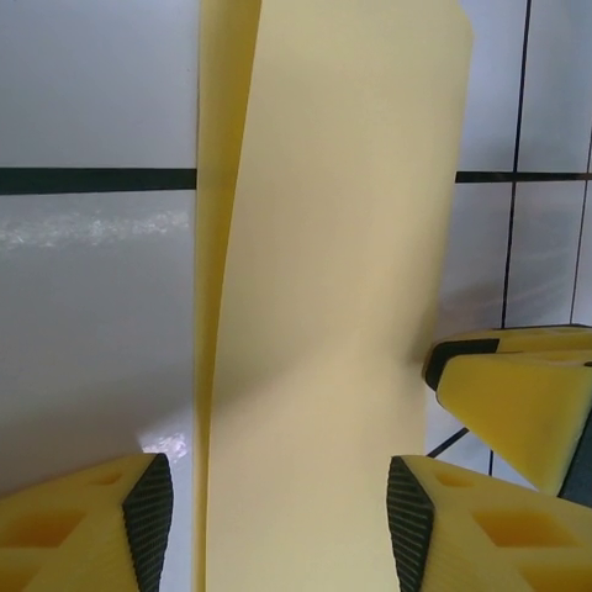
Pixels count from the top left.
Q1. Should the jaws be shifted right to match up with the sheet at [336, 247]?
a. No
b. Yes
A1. b

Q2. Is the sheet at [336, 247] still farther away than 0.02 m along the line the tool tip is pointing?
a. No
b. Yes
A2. b

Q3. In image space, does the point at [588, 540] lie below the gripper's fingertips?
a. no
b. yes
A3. b

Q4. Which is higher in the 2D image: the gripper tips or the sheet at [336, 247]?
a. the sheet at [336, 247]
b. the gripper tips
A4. a

